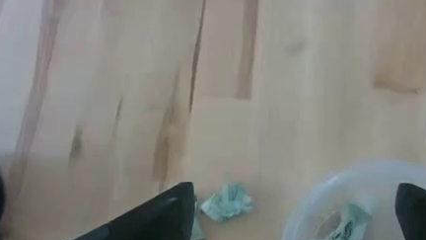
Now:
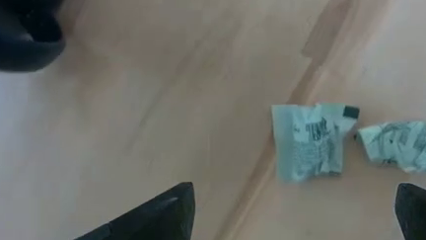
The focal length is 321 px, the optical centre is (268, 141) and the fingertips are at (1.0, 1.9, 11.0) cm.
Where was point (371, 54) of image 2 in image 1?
[191, 162]
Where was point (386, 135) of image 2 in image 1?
[213, 202]
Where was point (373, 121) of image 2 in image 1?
[207, 198]
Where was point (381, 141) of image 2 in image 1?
[213, 207]
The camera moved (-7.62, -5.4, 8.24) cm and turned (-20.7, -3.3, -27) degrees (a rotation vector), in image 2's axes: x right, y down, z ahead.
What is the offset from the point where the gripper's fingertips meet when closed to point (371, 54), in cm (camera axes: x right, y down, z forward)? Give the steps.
Match in image 1: (191, 162)
Lens distortion: small
With the camera's turn undone = (191, 162) rotated by (20.7, 3.3, 27) degrees = (233, 12)
Disparity in x = 233 - 371 = -138 px
Pixels from centre = 233 - 268 = -35 px
Depth = (focal length * move right - pixels from centre * move ahead) / disparity = (321 * (-7.62) - (-35) * 8.24) / (-138) = (-2446.02 - (-288.4)) / (-138) = -2157.62 / (-138) = 15.6 cm
Right of the camera = (x - centre x) * depth / focal length = (371 - 268) * 15.6 / 321 = 5.0 cm
Down from the camera = (y - centre y) * depth / focal length = (54 - 141) * 15.6 / 321 = -4.2 cm
Offset = (right, down, depth) - fingertips = (5.0, -4.2, 15.6) - (1.0, 1.9, 11.0) = (4.0, -6.1, 4.6) cm
Between the fingers? no
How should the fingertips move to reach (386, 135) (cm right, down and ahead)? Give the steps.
Match in image 1: (213, 202)
Lens distortion: small
With the camera's turn undone = (213, 202) rotated by (20.7, 3.3, 27) degrees = (236, 61)
Disparity in x = 236 - 386 = -150 px
Pixels from centre = 236 - 268 = -32 px
Depth = (focal length * move right - pixels from centre * move ahead) / disparity = (321 * (-7.62) - (-32) * 8.24) / (-150) = (-2446.02 - (-263.68)) / (-150) = -2182.34 / (-150) = 14.5 cm
Right of the camera = (x - centre x) * depth / focal length = (386 - 268) * 14.5 / 321 = 5.3 cm
Down from the camera = (y - centre y) * depth / focal length = (135 - 141) * 14.5 / 321 = -0.3 cm
Offset = (right, down, depth) - fingertips = (5.3, -0.3, 14.5) - (1.0, 1.9, 11.0) = (4.3, -2.2, 3.5) cm
Between the fingers? no
